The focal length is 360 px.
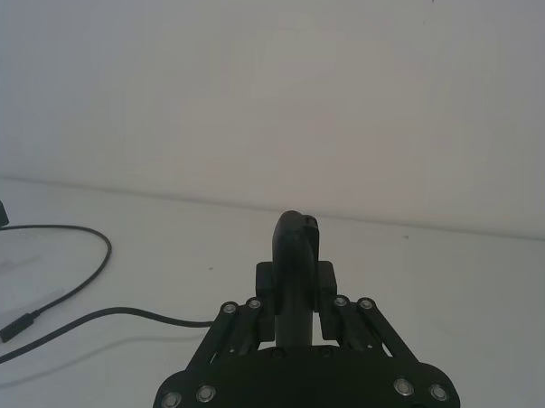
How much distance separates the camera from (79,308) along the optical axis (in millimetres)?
342

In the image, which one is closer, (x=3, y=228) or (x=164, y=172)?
(x=3, y=228)

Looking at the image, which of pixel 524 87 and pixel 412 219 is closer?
pixel 524 87

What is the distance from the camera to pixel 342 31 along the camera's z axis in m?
0.424

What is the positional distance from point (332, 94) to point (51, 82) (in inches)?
15.83

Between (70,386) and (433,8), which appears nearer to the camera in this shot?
(70,386)

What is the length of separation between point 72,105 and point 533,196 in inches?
26.51

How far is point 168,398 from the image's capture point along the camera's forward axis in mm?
96

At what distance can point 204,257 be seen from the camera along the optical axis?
0.404m

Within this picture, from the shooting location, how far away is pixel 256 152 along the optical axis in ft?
1.701

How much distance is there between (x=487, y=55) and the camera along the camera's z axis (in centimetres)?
41.4

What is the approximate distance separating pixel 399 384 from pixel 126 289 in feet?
1.063

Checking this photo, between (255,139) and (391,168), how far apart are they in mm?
199

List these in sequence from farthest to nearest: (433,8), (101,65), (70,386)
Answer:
(101,65), (433,8), (70,386)

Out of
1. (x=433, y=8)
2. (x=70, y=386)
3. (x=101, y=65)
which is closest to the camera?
(x=70, y=386)

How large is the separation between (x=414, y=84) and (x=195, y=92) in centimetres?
28.9

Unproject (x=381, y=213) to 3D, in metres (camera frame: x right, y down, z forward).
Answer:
(0.163, 0.014, 0.525)

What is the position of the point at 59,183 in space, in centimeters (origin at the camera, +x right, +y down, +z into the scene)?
(-34.3, -3.3, 57.5)

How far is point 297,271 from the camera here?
15.3 centimetres

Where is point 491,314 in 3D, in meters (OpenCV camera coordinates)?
(0.221, 0.112, 0.352)

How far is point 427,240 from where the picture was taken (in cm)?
46.0

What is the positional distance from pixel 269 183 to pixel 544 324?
14.46 inches

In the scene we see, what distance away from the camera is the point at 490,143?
18.21 inches
